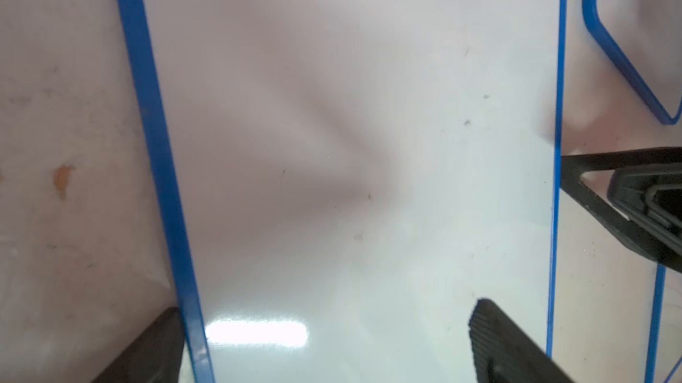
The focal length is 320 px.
**Question:** how far forward along the tool axis is the whiteboard at (351, 61) relative to the finger tips
**Answer:** 5.4 cm

**Question:** In the wrist camera image, what side-to-side and up-down translation aligns the tool tip with the whiteboard at (351, 61)?
**Answer:** Right 1.3 cm, up 6.1 cm

